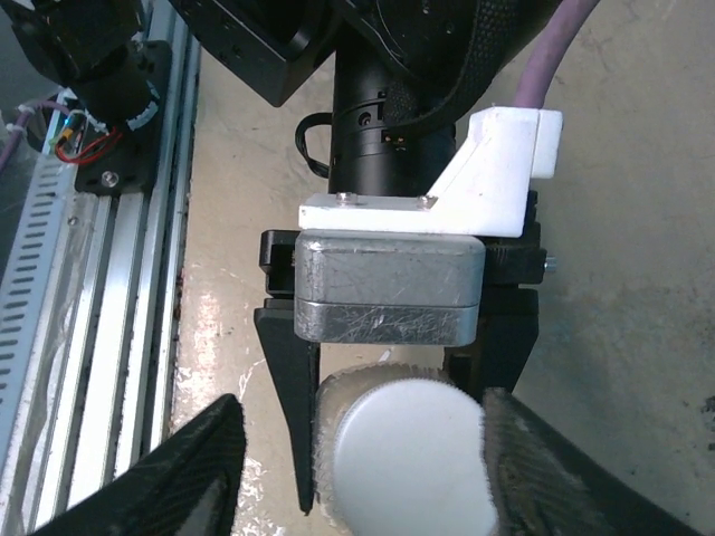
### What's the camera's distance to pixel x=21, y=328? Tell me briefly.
Maybe 348 millimeters.

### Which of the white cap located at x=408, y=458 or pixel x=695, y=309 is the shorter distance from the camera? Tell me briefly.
The white cap located at x=408, y=458 is closer.

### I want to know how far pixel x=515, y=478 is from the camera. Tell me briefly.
Maybe 77 millimeters.

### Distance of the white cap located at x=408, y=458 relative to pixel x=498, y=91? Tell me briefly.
Somewhere around 432 millimeters.

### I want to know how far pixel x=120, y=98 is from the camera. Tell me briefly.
It's 399 millimeters away.

